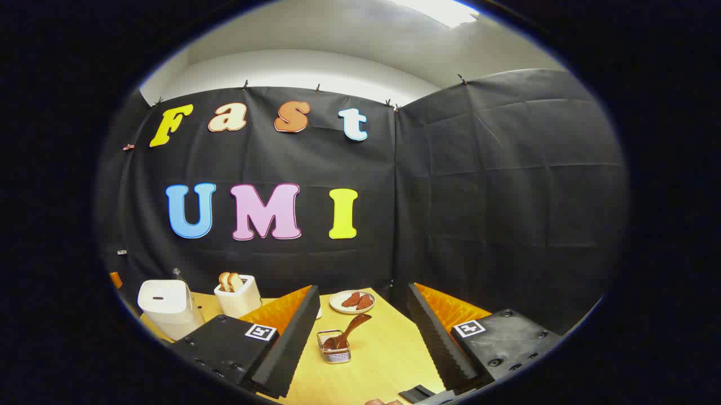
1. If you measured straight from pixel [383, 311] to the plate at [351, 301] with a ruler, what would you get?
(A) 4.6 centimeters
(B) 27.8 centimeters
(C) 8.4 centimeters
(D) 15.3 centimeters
(D)
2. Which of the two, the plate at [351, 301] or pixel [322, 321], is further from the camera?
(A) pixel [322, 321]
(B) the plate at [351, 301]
(B)
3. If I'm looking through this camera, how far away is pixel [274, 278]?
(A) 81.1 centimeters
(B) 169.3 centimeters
(A)
